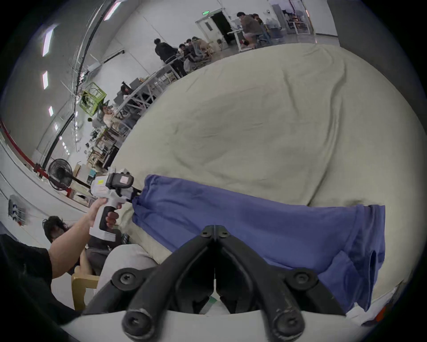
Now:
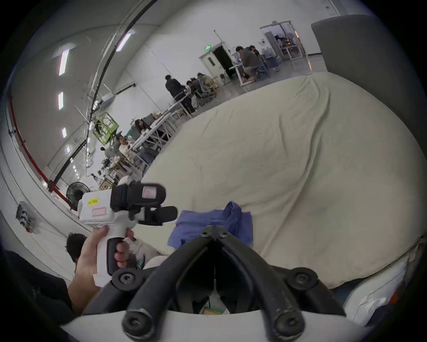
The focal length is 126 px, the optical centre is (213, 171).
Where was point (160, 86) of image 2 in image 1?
[151, 52]
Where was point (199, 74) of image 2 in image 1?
[193, 38]
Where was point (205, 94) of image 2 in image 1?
[199, 58]
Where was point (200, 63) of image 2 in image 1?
[196, 28]
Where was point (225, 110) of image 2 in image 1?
[217, 66]
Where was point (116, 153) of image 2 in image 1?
[102, 123]
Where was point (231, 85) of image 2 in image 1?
[228, 51]
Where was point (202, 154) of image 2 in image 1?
[182, 112]
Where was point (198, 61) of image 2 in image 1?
[194, 25]
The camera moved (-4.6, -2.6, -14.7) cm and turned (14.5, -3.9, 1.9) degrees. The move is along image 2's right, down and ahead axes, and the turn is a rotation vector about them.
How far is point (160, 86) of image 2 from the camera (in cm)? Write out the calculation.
In image 1: (151, 52)
Lens distortion: too large to triangulate
Depth ≈ 643.1 cm
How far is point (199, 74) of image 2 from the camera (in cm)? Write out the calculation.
In image 1: (193, 38)
Lens distortion: too large to triangulate
Depth ≈ 461.6 cm
